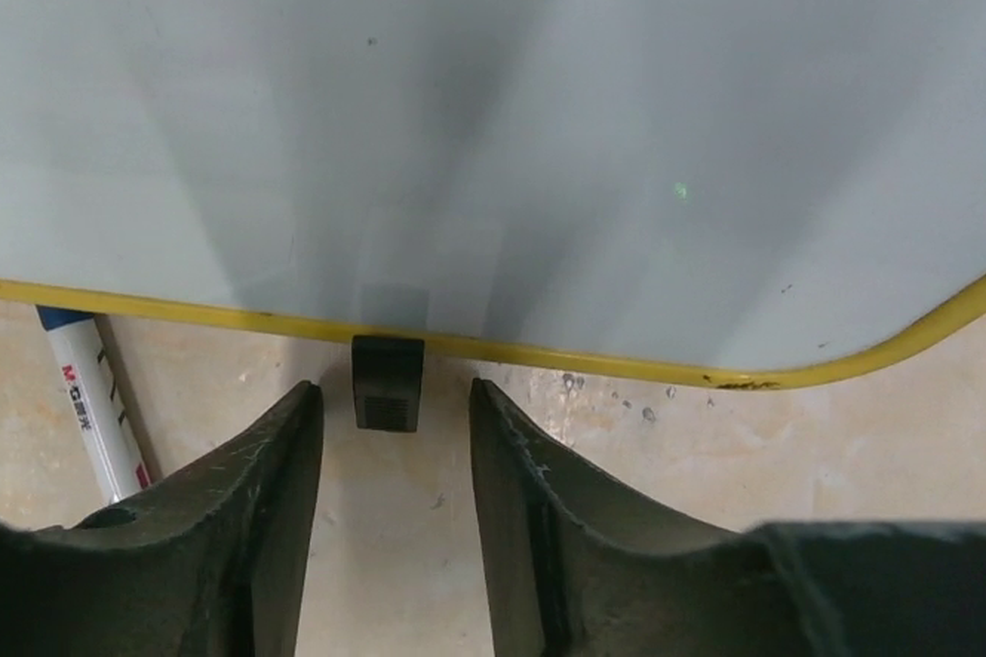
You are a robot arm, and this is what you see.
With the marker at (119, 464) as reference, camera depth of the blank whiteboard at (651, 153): closer.
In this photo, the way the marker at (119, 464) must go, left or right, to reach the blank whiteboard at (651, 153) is right.
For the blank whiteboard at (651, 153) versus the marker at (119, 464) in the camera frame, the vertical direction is up.
